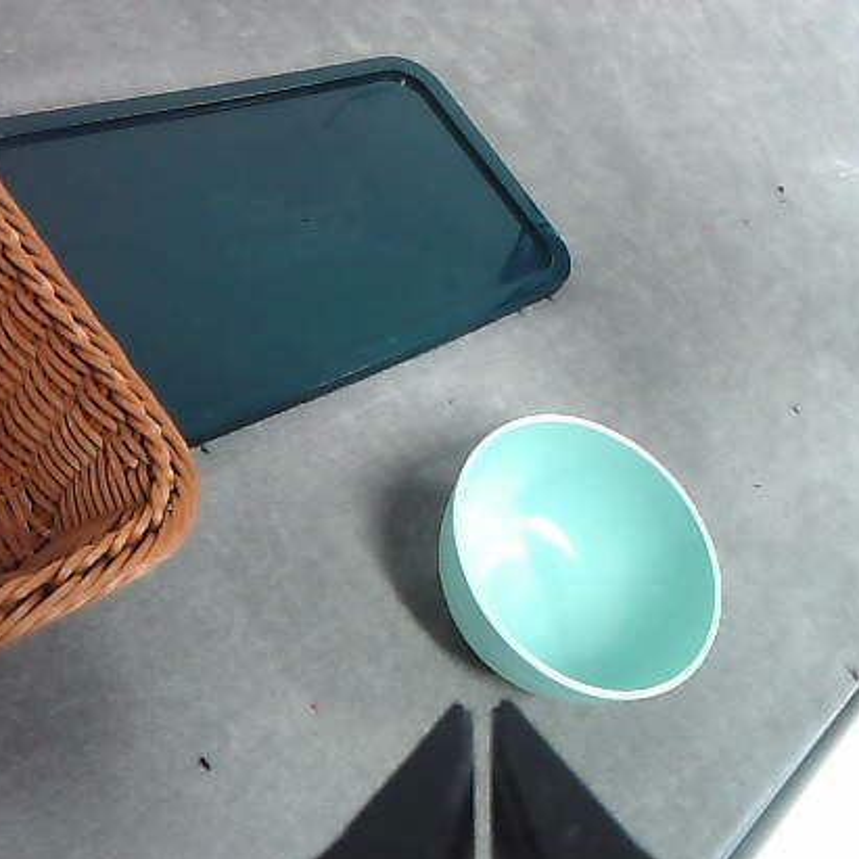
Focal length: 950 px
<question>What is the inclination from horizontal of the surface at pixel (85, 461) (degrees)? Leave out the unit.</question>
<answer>69</answer>
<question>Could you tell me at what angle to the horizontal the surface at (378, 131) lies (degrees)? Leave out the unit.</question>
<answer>0</answer>
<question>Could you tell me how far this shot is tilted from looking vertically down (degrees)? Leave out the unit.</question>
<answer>40</answer>
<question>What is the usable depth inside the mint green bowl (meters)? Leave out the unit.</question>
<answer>0.047</answer>
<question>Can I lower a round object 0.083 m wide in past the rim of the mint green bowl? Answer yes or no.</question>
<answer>yes</answer>
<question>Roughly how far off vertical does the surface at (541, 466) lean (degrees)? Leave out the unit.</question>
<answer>24</answer>
